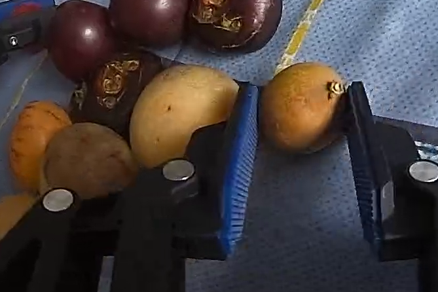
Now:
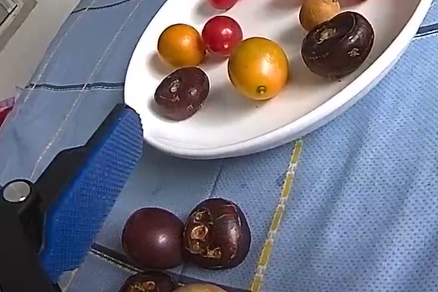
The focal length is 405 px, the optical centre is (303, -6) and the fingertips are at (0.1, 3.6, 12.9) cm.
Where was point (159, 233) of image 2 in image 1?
out of view
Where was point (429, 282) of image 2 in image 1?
out of view
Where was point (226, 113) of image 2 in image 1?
out of view
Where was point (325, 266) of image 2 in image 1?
[378, 66]
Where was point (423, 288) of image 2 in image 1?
out of view
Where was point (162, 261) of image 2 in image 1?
[157, 31]
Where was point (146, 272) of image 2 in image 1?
[131, 49]
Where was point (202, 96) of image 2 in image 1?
out of view
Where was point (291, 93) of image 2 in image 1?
out of view
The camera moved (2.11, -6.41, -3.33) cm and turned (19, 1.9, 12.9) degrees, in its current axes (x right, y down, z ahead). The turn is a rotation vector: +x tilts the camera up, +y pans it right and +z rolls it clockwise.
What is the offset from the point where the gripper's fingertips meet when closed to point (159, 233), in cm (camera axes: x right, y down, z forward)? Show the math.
In image 1: out of view, so can't triangulate
Estimated depth ≈ 17.7 cm
Right of the camera ≈ -7.6 cm
Down from the camera ≈ 12.7 cm
From the fingertips = (right, down, depth) − fingertips = (-7.6, 12.7, 17.7) − (0.1, 3.6, 12.9) = (-7.7, 9.1, 4.8) cm
Between the fingers? no
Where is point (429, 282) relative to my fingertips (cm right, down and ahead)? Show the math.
In image 1: out of view, so can't triangulate
Estimated depth ≈ 12.7 cm
Right of the camera ≈ 5.1 cm
Down from the camera ≈ 11.7 cm
From the fingertips = (right, down, depth) − fingertips = (5.1, 11.7, 12.7) − (0.1, 3.6, 12.9) = (5.0, 8.1, -0.2) cm
Between the fingers? no
